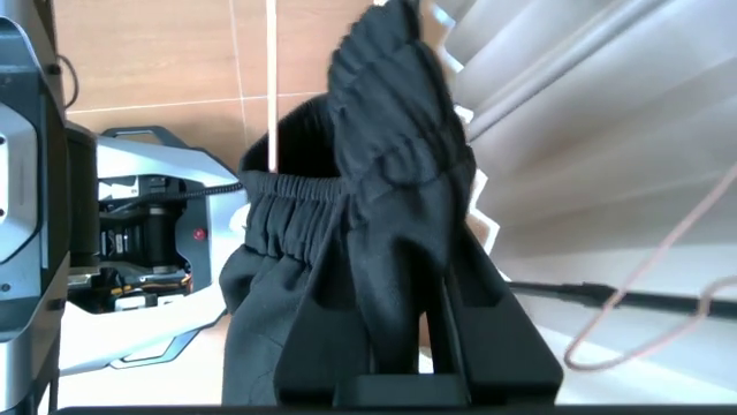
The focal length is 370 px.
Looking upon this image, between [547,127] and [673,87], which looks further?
[547,127]

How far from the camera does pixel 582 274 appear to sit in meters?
0.95

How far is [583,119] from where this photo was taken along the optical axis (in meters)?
0.81

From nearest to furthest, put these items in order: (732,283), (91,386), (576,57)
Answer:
(732,283) → (576,57) → (91,386)

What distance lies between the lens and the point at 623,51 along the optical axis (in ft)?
2.16

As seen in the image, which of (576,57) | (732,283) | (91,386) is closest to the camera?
(732,283)

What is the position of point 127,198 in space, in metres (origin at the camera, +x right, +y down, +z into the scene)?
(-0.608, -0.027, 0.940)

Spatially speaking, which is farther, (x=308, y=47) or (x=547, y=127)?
(x=308, y=47)

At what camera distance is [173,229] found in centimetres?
95.4

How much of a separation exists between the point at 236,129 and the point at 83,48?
0.54 m

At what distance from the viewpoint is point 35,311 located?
289 millimetres

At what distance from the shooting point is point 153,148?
3.091 ft

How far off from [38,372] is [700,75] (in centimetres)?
85.9

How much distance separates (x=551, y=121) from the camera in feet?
2.99

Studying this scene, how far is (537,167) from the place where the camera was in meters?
1.02

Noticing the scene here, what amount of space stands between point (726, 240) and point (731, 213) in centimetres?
4.7

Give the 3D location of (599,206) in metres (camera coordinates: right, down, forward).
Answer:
(0.524, -0.006, 0.828)

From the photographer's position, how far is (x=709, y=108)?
21.33 inches

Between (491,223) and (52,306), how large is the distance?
1225mm

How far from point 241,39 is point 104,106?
1.574 feet

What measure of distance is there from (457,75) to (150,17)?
1.04 metres

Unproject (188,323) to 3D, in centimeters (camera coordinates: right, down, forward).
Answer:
(-45.9, 29.4, 95.6)

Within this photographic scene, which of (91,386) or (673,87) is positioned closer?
(673,87)
